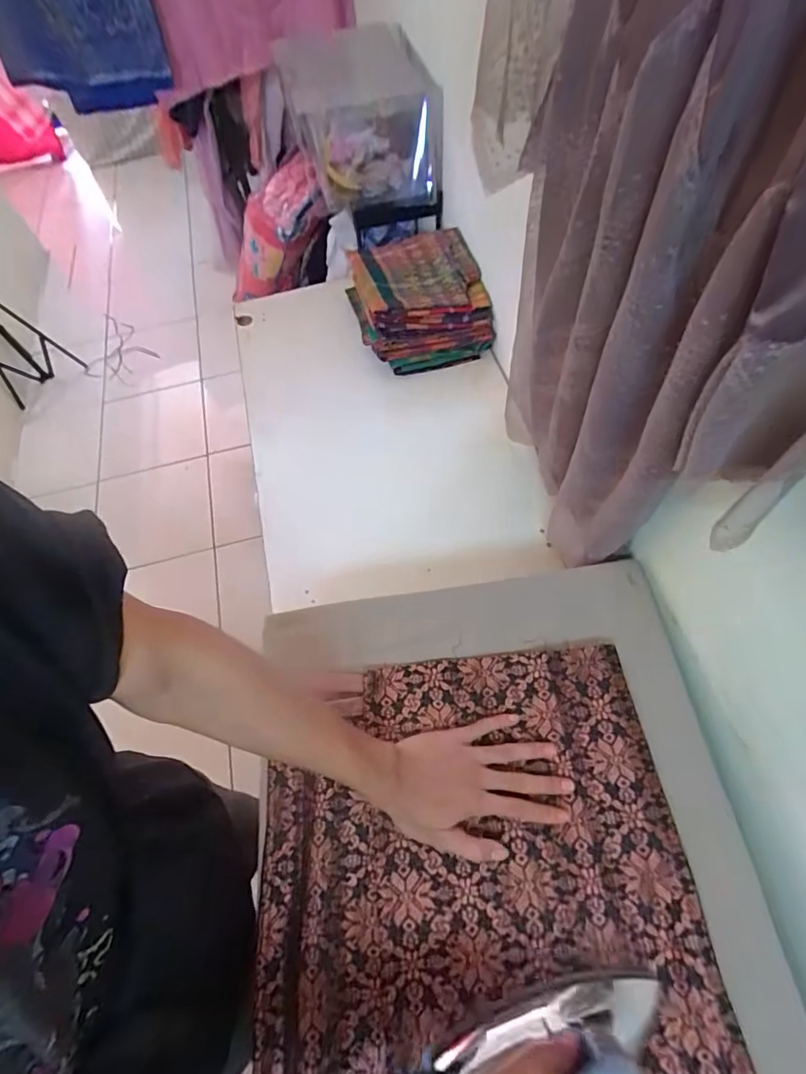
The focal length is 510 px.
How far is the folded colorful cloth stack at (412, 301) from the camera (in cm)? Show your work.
Endpoints: (402, 239), (439, 368)
True size ~ 28.5 cm
Size in the image = sqrt((439 - 402)**2 + (368 - 239)**2) = 134 px
Depth = focal length * true size / size in the image = 510 * 28.5 / 134 = 108.5 cm
